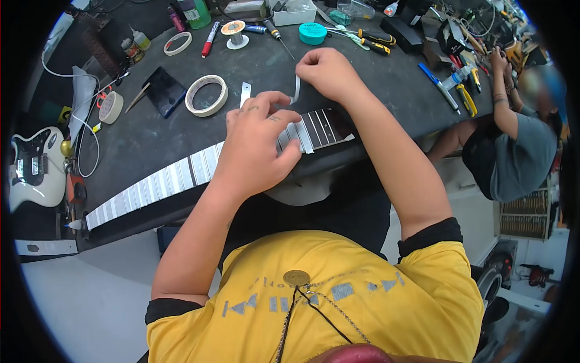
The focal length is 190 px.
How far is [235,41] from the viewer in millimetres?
327

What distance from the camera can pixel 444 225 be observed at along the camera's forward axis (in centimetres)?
21.4

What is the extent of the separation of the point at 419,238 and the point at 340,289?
0.150 metres

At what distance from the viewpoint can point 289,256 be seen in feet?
1.074

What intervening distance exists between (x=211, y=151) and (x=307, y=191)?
0.821 metres

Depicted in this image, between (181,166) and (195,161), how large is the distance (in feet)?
0.095

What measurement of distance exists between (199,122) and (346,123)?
11.08 inches

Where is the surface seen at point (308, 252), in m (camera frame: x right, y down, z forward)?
(0.030, 0.138, 0.338)

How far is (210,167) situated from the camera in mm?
281

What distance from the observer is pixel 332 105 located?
310mm

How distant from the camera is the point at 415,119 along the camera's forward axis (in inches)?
13.48

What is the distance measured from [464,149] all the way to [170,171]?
1257 millimetres

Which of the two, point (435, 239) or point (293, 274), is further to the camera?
point (293, 274)

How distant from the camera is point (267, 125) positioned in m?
0.223

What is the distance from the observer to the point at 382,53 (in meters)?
0.348

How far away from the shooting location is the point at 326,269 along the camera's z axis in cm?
29.8

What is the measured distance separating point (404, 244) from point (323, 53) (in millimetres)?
348

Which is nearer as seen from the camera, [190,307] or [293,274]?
[190,307]

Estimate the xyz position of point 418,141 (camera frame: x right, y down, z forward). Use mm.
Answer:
(886, -278, 1073)

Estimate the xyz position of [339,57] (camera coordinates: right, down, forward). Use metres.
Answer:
(0.072, -0.192, 0.237)
